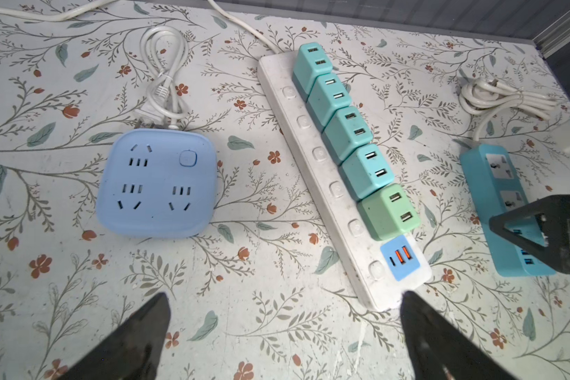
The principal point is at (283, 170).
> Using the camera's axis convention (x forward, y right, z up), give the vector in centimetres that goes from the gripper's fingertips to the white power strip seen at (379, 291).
[13.0, 9.2, -5.6]
